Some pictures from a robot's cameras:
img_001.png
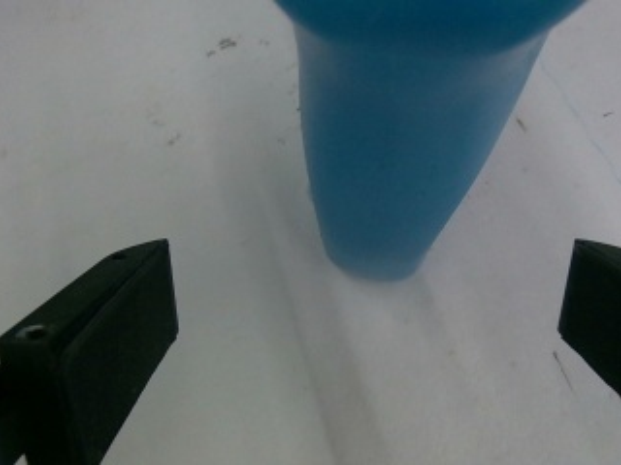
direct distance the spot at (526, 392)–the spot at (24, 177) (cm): 24.5
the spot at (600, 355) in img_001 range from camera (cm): 8.4
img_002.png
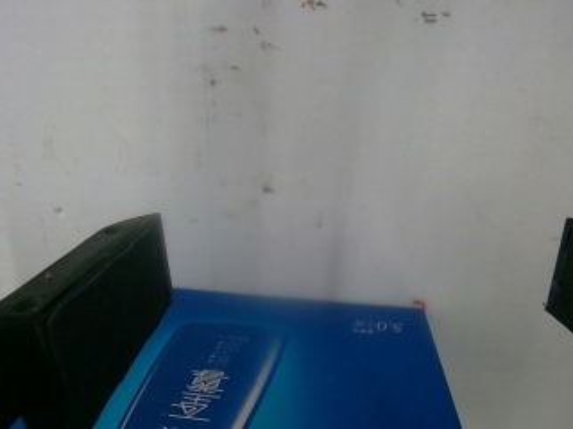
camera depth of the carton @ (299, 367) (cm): 20.9
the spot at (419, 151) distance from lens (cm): 24.1
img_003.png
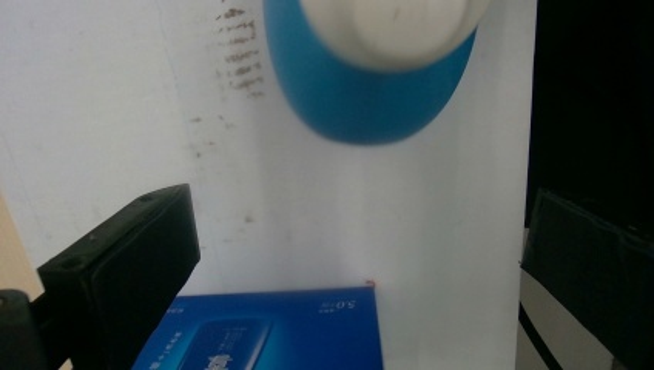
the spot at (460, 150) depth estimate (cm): 29.1
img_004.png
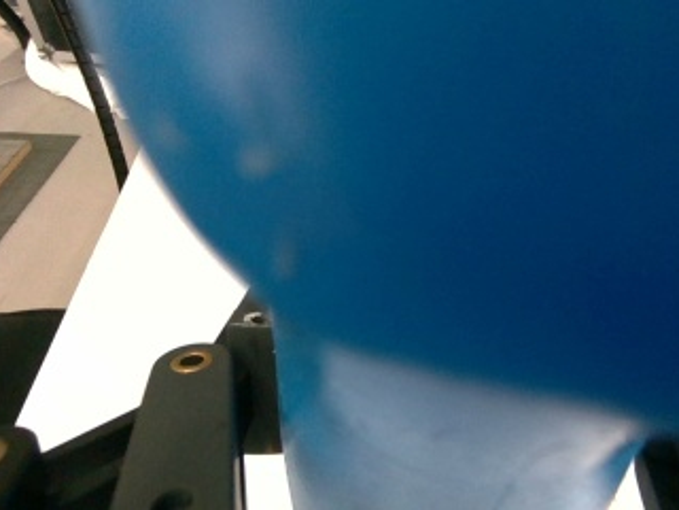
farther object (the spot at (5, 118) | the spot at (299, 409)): spot at (5, 118)
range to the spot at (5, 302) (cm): 105.2
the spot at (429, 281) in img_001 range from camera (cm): 17.3
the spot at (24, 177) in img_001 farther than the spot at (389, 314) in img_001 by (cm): 3.8
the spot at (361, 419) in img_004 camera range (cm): 6.4
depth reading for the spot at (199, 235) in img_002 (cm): 28.0
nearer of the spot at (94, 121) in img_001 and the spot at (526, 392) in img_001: spot at (526, 392) in img_001
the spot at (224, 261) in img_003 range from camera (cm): 33.5
